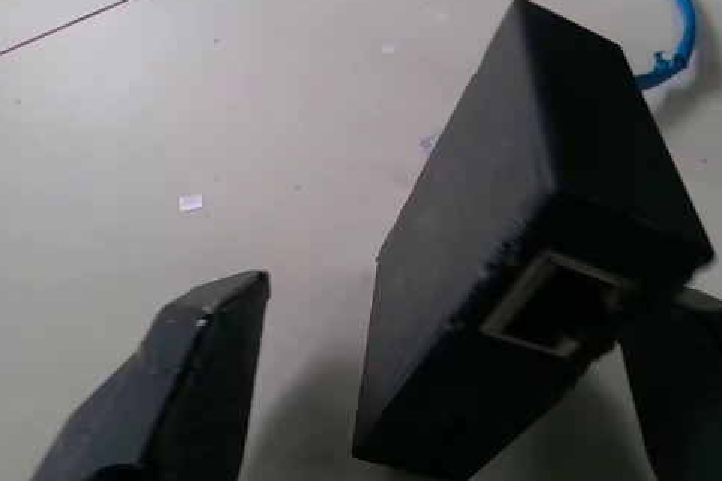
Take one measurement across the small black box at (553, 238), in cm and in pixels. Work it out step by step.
Physical span ≈ 6.3 cm
Endpoints: (427, 474), (636, 85)
Span in the image = √((636 − 427)² + (474 − 85)²) = 442 px
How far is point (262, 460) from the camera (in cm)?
9.4
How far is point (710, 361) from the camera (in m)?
0.072
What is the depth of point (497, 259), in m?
0.062
